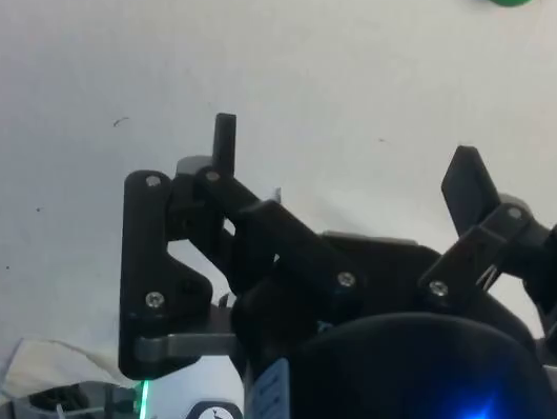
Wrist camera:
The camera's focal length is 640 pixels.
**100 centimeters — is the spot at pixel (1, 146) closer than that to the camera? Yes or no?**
Yes.

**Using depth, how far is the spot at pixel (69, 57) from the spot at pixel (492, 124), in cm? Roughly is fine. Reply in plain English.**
The segment joining the spot at pixel (69, 57) and the spot at pixel (492, 124) has a length of 36 centimeters.

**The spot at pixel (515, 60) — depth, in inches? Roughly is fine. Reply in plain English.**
The estimated depth of the spot at pixel (515, 60) from the camera is 21 inches.

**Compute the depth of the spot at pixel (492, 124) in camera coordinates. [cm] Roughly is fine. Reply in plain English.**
From the lens, the spot at pixel (492, 124) is about 56 centimeters away.

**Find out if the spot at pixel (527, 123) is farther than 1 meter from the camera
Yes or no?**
No.

